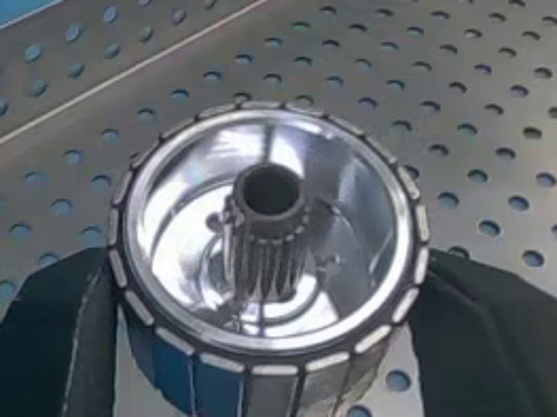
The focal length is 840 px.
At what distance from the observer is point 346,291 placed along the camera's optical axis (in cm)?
9.9

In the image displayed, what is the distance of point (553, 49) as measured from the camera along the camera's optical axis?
310 mm

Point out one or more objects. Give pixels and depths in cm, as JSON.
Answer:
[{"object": "metal roller", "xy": [272, 263], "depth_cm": 9.6}]

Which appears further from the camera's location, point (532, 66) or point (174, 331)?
point (532, 66)

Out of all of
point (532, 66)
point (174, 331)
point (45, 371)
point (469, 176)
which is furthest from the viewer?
point (532, 66)

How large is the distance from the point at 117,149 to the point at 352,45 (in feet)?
0.317

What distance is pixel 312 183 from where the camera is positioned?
10.7 centimetres

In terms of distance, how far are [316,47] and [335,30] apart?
0.042ft

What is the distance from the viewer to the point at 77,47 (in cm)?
26.2

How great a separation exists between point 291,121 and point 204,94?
177 millimetres

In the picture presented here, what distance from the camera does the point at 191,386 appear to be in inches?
3.97

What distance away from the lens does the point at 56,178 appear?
9.86 inches

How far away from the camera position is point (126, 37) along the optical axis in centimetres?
27.5

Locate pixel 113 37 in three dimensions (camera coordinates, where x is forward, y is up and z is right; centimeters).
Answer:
(27.1, 5.7, -5.5)

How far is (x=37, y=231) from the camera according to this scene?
23.7cm

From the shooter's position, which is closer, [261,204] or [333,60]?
[261,204]

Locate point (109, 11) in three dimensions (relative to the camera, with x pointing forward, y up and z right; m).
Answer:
(0.267, 0.065, -0.055)
